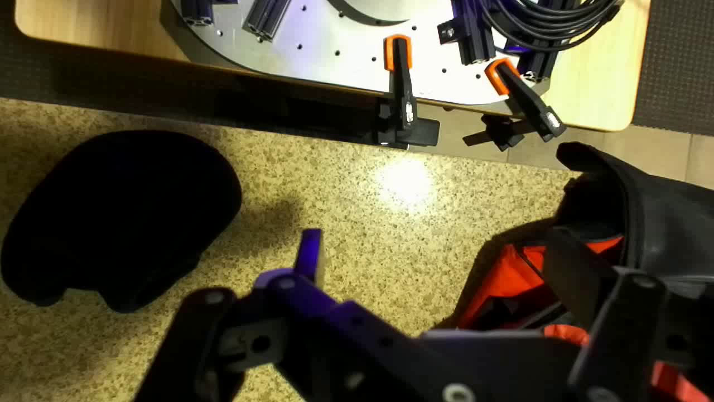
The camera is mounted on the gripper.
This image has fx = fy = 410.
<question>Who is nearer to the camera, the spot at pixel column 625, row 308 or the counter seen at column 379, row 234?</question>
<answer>Should be the spot at pixel column 625, row 308.</answer>
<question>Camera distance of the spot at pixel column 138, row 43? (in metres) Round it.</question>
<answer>0.42 m from the camera.</answer>
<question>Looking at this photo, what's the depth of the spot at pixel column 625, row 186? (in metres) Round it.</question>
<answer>Maybe 0.42 m.</answer>
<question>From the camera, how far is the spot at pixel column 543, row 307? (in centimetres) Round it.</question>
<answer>The camera is 40 cm from the spot at pixel column 543, row 307.</answer>
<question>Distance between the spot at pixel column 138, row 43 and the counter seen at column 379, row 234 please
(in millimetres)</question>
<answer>Close to 319 mm.</answer>
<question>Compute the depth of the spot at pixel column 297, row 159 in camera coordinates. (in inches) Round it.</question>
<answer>Its depth is about 17 in.</answer>
